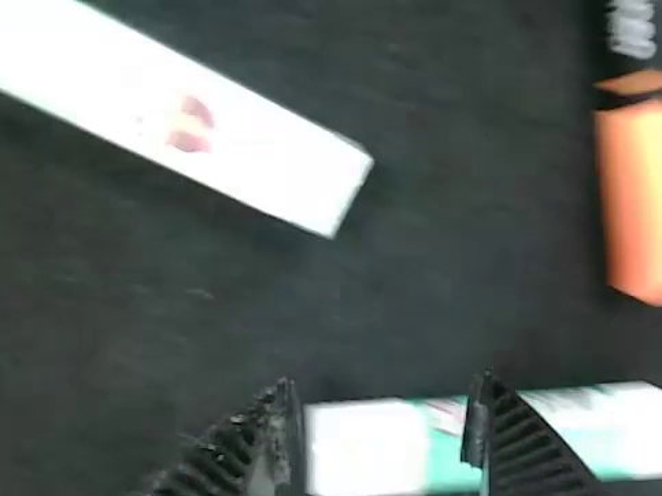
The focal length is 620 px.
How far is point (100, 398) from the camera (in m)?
0.14
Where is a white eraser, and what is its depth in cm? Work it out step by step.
Position in the image: (170, 124)
Edges: (142, 156), (188, 57)
Size in the image = sqrt((188 - 142)^2 + (156 - 57)^2) = 109 px
Actual size: about 1.9 cm
Distance from the camera = focal length * actual size / size in the image = 620 * 1.9 / 109 = 10.8 cm
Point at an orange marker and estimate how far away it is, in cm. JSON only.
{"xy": [643, 192], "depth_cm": 13.0}
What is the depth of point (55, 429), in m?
0.14
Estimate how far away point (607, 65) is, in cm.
12.5
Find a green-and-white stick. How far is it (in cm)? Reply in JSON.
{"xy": [581, 432], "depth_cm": 14.0}
